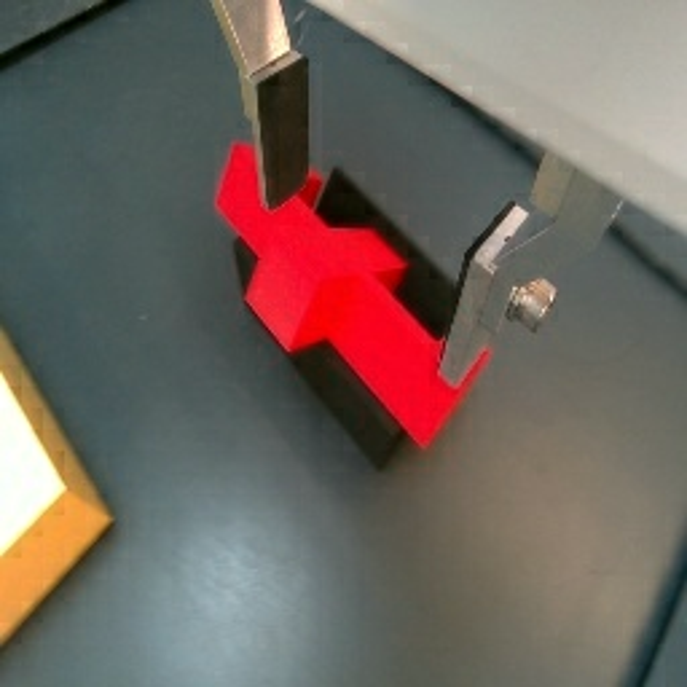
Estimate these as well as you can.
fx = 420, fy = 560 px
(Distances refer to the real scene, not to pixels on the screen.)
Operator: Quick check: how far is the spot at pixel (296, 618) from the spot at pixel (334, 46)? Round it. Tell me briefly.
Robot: Approximately 35 centimeters.
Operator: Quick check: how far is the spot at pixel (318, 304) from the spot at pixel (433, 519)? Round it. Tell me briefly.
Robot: Approximately 12 centimeters.
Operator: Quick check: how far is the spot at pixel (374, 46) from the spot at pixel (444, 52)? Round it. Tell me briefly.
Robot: Approximately 36 centimeters.
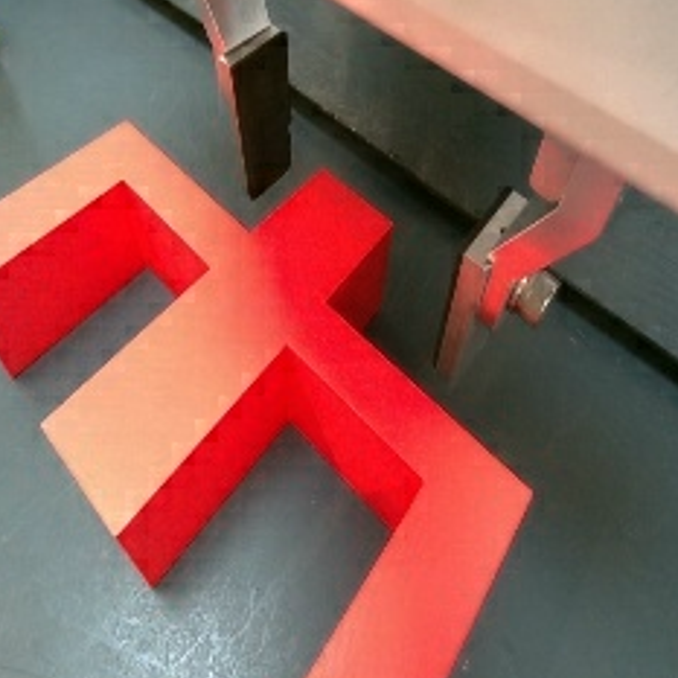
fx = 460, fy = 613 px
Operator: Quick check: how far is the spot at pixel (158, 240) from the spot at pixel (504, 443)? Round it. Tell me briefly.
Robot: Approximately 12 centimeters.
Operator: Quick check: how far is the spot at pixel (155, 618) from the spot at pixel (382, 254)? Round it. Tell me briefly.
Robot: Approximately 10 centimeters.
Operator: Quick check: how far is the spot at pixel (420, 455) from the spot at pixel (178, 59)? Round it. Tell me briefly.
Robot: Approximately 21 centimeters.
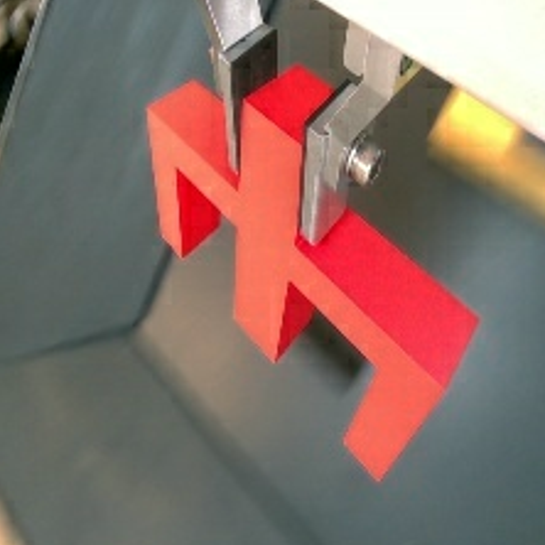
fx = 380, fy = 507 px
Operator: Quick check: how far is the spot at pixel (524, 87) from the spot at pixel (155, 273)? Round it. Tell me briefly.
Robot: Approximately 49 centimeters.
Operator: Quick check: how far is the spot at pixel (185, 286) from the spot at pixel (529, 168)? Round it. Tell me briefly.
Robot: Approximately 38 centimeters.
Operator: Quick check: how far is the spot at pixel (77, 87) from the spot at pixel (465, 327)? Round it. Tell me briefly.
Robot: Approximately 44 centimeters.
